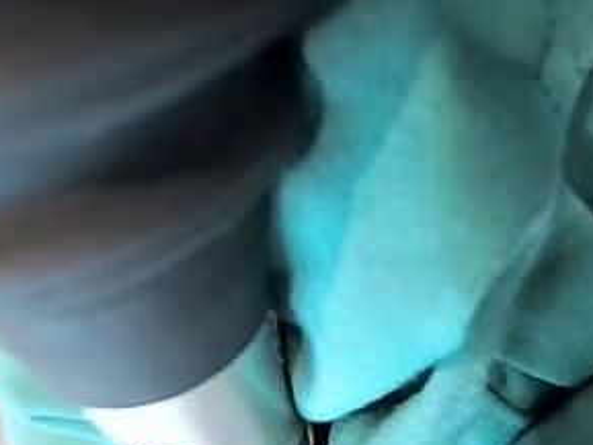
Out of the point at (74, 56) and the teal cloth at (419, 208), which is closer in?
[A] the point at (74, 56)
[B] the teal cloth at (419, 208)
[A] the point at (74, 56)
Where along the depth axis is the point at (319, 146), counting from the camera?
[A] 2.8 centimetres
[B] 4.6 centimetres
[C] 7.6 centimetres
[C] 7.6 centimetres
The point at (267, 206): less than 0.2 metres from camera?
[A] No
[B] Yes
[B] Yes
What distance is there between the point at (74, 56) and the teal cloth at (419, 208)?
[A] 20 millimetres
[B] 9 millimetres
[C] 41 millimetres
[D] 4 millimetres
[C] 41 millimetres
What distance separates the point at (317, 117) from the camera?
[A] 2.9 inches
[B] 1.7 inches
[A] 2.9 inches
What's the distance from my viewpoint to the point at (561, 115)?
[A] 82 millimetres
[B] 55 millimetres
[A] 82 millimetres
